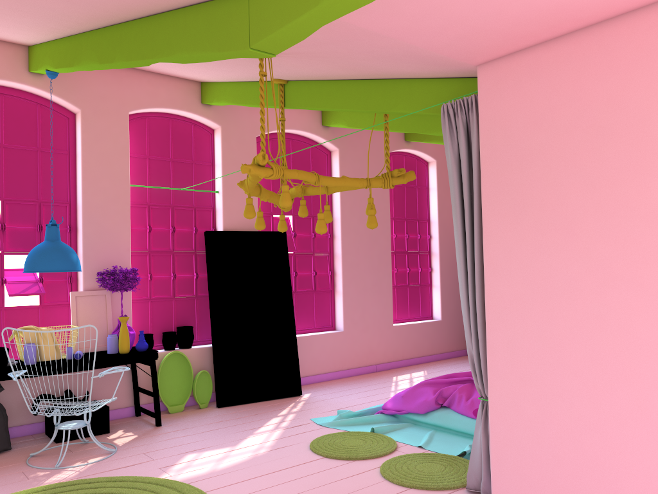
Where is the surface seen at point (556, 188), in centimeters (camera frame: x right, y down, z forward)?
(130, -37, 326)

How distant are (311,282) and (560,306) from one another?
224 inches

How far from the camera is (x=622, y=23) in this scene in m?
2.98

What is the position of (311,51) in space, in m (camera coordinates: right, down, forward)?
(-0.12, -1.41, 3.98)

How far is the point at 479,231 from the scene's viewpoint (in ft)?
12.2

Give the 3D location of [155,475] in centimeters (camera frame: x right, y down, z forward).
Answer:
(-142, 181, 467)

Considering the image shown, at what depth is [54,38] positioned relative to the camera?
5.24 meters

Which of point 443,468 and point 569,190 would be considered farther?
point 443,468

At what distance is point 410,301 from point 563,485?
22.5ft

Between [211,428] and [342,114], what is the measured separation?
15.4 feet

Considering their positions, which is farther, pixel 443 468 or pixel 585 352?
pixel 443 468

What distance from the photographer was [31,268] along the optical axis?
17.6 ft

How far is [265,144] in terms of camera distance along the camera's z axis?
434cm

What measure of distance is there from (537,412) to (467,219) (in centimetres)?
128

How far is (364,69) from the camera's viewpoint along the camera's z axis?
14.7 feet

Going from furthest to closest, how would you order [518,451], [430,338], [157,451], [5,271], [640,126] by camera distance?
[430,338]
[5,271]
[157,451]
[518,451]
[640,126]

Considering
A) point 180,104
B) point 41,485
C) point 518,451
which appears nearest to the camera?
point 518,451

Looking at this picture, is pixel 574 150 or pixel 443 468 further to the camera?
pixel 443 468

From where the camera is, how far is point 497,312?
11.7 feet

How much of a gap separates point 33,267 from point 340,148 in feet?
16.2

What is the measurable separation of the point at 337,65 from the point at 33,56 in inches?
139

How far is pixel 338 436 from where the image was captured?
5.53 metres

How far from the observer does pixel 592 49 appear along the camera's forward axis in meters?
3.10
